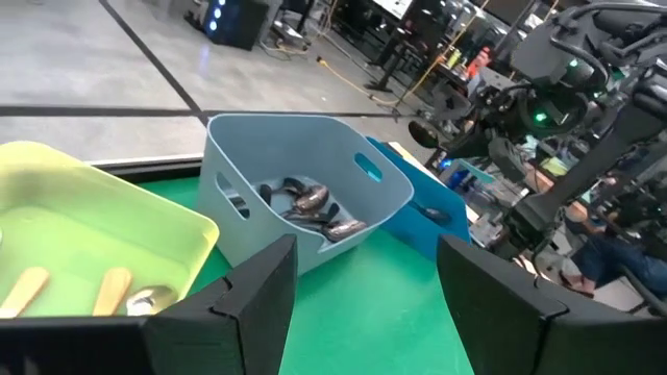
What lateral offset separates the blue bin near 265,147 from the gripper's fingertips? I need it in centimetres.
10.9 centimetres to the left
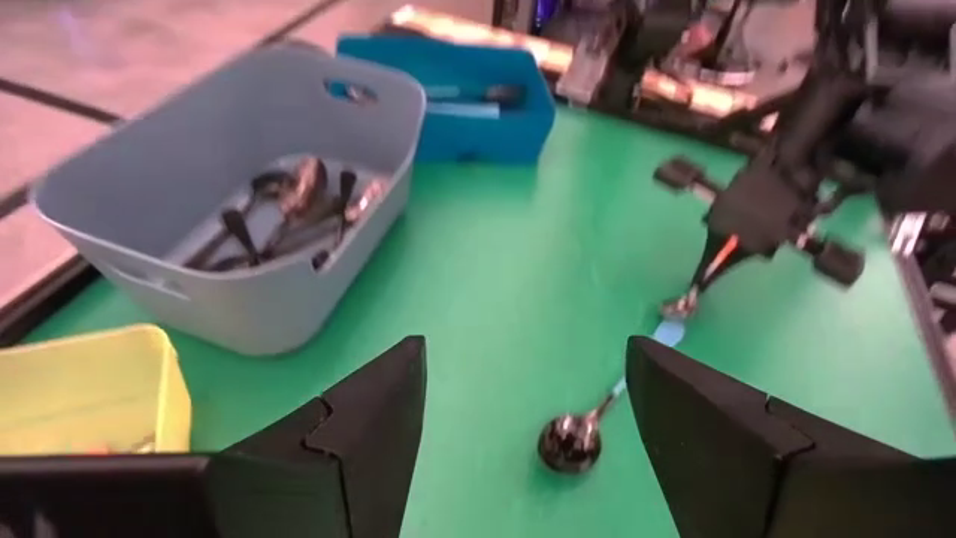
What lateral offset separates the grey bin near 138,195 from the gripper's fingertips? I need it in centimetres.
27.7 centimetres to the left
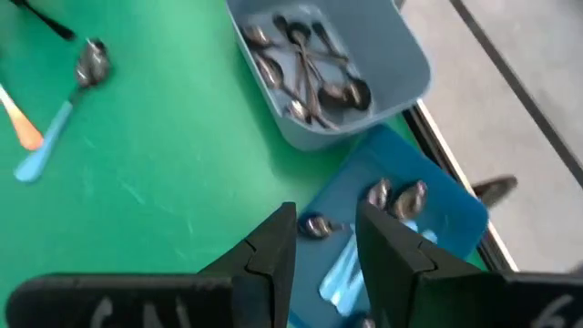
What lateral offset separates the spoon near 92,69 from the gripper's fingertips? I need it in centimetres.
27.8 centimetres to the left
